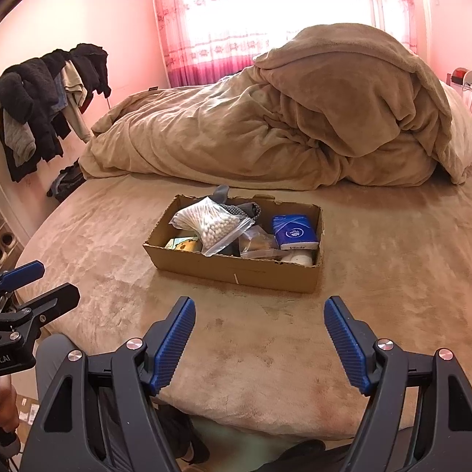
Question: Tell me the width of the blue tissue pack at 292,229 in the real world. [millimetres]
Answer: 58 millimetres.

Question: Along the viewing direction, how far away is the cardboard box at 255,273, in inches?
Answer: 11.4 inches.

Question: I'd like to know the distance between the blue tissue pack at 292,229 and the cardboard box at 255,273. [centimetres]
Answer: 8.1 centimetres.

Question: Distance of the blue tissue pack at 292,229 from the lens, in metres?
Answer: 0.316 metres.

